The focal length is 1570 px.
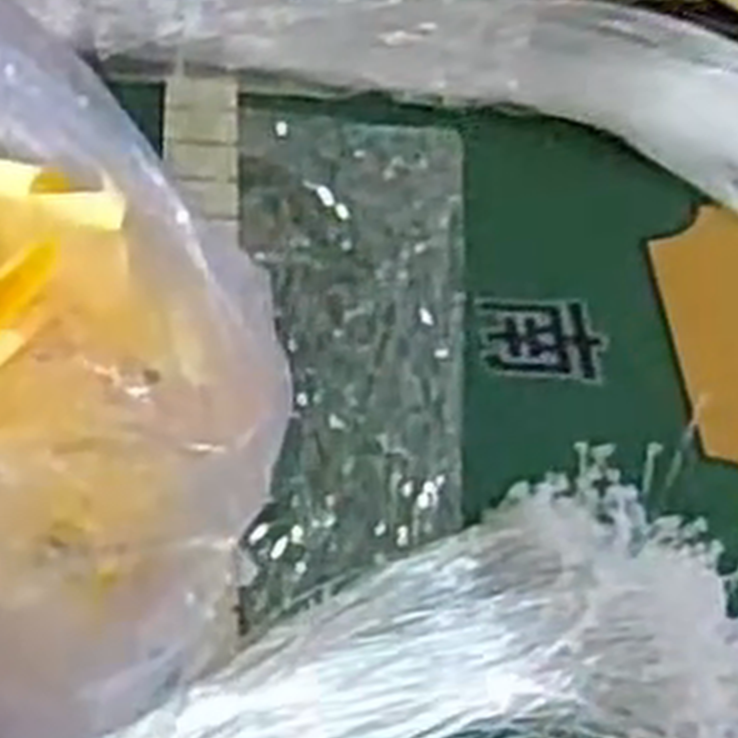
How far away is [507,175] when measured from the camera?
2.724ft

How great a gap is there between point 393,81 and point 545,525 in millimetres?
325

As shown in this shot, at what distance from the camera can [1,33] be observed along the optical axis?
451mm

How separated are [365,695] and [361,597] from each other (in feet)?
0.141

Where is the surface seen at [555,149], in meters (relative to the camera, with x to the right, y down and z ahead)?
(0.094, -0.111, 0.824)

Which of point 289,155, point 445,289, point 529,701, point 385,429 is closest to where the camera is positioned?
point 529,701

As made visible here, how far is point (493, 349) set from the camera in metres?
0.726

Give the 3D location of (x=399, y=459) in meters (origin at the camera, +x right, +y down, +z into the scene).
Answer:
(0.012, 0.038, 0.653)

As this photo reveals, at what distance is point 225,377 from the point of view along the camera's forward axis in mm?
474

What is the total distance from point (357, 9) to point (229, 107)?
0.085m

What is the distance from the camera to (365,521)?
0.623 m

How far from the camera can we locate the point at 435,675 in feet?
1.830

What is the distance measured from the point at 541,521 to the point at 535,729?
90 millimetres

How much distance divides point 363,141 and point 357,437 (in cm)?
22.1

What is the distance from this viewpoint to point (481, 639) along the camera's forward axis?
569mm

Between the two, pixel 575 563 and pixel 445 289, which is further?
pixel 445 289

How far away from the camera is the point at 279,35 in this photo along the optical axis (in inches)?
33.58

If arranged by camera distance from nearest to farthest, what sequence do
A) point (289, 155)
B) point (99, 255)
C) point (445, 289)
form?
point (99, 255) < point (445, 289) < point (289, 155)

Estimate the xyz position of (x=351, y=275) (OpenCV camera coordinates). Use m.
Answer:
(-0.009, -0.043, 0.742)

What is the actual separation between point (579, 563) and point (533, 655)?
0.047 meters

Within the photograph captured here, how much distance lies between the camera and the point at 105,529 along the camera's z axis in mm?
445

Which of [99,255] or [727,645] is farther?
[727,645]
